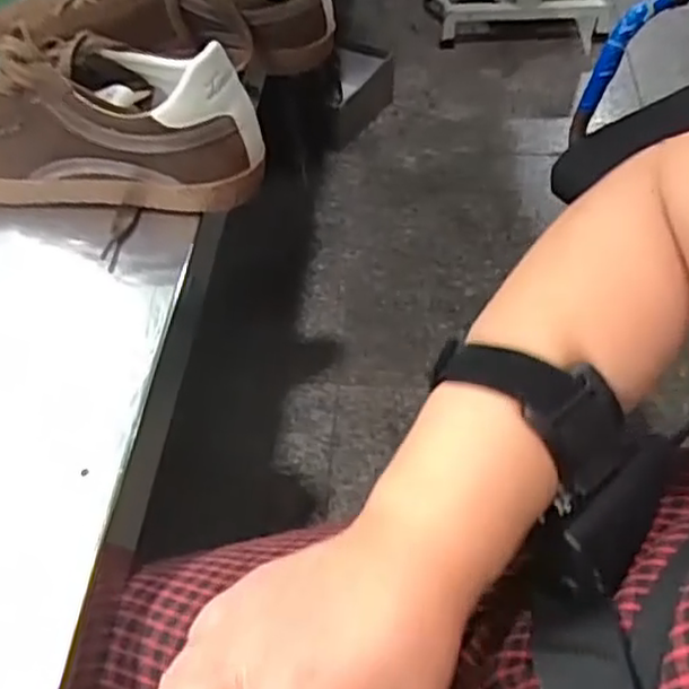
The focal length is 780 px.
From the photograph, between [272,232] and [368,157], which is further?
[368,157]

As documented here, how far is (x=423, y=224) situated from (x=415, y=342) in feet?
0.895

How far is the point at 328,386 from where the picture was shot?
1.287 m

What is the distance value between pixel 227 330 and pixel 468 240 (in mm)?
500

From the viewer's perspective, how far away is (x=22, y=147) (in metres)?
0.482

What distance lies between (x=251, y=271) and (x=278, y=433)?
1.047ft

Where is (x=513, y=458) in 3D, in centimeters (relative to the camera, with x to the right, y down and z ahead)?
(6.2, 4.1, 28.8)

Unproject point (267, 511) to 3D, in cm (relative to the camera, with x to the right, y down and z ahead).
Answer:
(-11.4, 24.5, 115.8)

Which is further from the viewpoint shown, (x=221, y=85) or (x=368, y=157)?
(x=368, y=157)

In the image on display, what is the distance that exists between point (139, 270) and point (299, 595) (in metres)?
0.332

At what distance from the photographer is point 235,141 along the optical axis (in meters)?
0.480

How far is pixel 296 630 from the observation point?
10.57 inches

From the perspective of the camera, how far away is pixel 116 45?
49.5cm

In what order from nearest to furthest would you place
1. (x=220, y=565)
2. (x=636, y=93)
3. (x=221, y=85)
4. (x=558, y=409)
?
(x=558, y=409), (x=220, y=565), (x=221, y=85), (x=636, y=93)

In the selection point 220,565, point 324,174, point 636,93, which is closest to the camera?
point 220,565

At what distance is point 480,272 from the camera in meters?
1.427

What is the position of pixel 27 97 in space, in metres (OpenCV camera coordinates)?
(-0.195, -0.152, 0.472)

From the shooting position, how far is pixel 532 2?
1.744 meters

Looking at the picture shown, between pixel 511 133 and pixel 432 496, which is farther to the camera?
pixel 511 133

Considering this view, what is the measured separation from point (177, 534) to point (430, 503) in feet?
3.003

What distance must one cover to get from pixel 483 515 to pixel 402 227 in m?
1.247

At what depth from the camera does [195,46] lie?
57.5 cm

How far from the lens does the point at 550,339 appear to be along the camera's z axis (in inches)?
12.01
